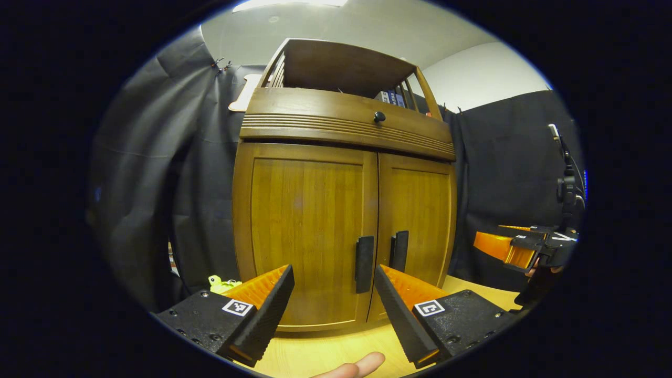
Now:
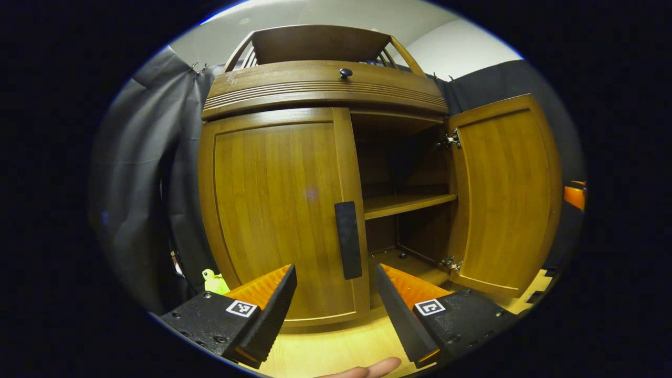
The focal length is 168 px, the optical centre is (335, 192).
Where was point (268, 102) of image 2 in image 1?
[309, 135]
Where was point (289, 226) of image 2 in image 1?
[315, 250]
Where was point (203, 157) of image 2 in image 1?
[239, 179]
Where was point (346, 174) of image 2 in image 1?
[368, 211]
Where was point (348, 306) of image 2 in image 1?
[350, 315]
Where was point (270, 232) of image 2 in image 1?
[298, 254]
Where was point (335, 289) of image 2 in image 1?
[343, 300]
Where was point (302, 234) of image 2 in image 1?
[325, 257]
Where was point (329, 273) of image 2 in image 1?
[341, 288]
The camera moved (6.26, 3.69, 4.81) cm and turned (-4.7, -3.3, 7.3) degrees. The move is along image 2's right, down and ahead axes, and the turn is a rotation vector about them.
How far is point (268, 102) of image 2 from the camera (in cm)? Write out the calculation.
Match in image 1: (309, 135)
Lens distortion: too large to triangulate
Estimated depth ≈ 21.3 cm
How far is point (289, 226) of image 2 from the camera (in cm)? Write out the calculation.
Match in image 1: (315, 250)
Lens distortion: too large to triangulate
Estimated depth ≈ 23.3 cm
